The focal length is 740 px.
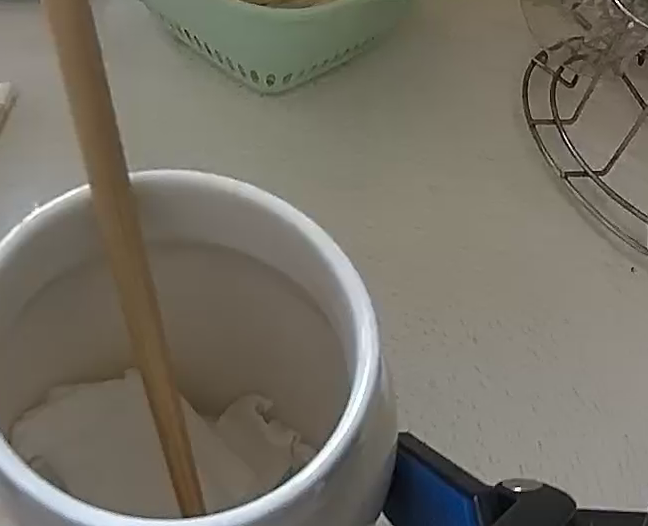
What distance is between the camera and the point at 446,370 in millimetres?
263

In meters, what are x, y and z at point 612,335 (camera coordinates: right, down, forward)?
(0.118, 0.028, 0.283)

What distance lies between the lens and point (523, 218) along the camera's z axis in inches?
12.32

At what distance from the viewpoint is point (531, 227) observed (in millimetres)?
311

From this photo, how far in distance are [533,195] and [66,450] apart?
0.247 metres

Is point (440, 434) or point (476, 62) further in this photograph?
point (476, 62)

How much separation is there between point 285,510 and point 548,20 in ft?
1.265

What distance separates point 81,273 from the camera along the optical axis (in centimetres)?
12.6

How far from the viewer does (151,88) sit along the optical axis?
1.089ft

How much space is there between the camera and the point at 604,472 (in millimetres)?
247

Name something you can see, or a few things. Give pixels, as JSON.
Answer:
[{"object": "long wooden stick", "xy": [79, 53]}]

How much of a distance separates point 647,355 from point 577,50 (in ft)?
0.618

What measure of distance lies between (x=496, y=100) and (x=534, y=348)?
140 millimetres

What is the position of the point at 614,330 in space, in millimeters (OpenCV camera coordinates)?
(119, 26, 284)

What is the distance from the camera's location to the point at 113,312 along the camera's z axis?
13.4 cm

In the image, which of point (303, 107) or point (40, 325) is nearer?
point (40, 325)

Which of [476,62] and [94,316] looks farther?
[476,62]

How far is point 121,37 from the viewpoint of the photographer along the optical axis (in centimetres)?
35.2
